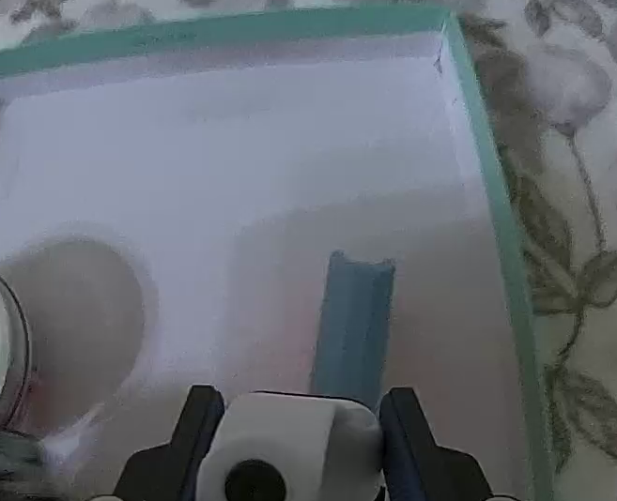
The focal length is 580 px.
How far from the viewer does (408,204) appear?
20.9 cm

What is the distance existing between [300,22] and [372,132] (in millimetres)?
52

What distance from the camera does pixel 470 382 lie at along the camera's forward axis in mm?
184

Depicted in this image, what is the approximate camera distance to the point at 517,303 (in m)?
0.170

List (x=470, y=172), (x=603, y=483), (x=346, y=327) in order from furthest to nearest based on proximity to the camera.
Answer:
(x=470, y=172)
(x=603, y=483)
(x=346, y=327)

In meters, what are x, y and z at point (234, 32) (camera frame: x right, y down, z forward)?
(-0.029, -0.087, 0.217)

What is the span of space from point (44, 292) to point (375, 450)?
5.72 inches

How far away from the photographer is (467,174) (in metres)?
0.208

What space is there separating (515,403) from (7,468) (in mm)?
168

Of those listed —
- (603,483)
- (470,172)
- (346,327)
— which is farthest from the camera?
(470,172)

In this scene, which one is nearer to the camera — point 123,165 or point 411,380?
point 411,380

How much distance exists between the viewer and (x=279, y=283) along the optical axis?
0.649 feet

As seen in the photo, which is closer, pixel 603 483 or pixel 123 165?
pixel 603 483

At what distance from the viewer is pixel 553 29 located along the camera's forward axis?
246mm

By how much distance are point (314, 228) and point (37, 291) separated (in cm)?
10.6

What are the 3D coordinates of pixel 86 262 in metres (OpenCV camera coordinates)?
(-0.081, 0.004, 0.202)

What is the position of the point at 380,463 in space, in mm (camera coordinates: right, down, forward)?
(14, 42, 109)

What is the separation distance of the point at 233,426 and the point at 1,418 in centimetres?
11.1

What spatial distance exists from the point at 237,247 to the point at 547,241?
116 mm

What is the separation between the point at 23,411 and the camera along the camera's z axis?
17.2cm

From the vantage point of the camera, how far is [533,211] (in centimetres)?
21.0

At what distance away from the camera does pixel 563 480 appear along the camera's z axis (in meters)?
0.172

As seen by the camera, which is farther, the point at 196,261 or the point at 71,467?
the point at 196,261
